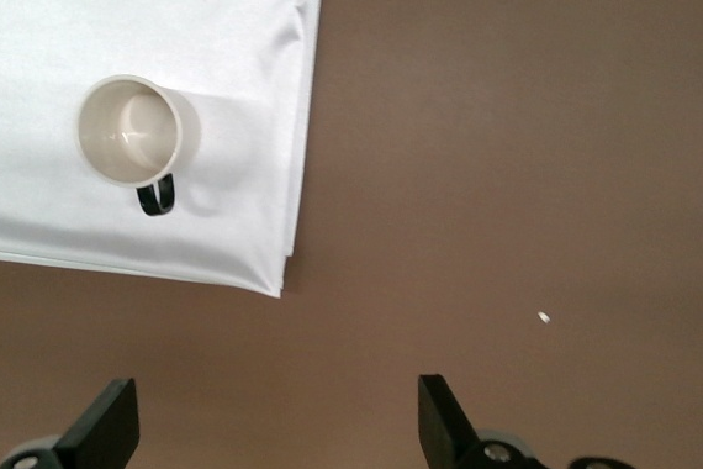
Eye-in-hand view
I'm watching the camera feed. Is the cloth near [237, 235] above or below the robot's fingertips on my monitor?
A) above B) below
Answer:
A
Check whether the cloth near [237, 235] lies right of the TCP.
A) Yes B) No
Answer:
B
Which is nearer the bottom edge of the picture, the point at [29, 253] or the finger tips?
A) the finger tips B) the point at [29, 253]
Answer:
A
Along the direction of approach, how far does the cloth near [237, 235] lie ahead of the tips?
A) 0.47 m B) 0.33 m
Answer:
B
